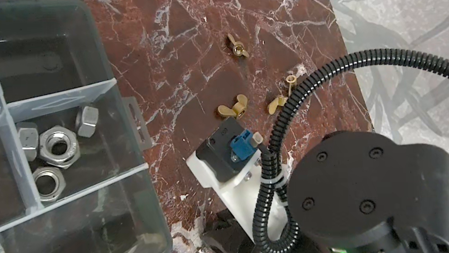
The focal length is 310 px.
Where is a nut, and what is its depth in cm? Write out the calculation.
Pixel: (59, 147)
Edge pixels: (59, 126), (59, 167)
Apparent size = 167 - 126 = 41 px
Physical size ≈ 2.9 cm
Depth = focal length · physical size / apparent size = 310 · 2.9 / 41 = 21.9 cm
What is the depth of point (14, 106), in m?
0.189
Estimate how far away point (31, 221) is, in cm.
22.5
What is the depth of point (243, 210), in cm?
21.8
